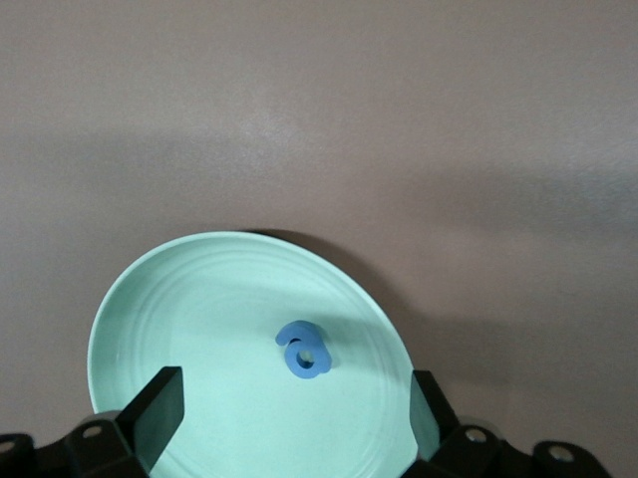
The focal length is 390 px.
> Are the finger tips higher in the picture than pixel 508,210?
No.
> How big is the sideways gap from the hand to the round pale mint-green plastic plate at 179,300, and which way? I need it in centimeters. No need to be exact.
8 centimeters to the left.
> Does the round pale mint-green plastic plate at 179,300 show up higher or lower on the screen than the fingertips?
Higher.
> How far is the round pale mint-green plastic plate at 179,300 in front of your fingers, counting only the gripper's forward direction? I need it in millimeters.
Approx. 77 millimeters.
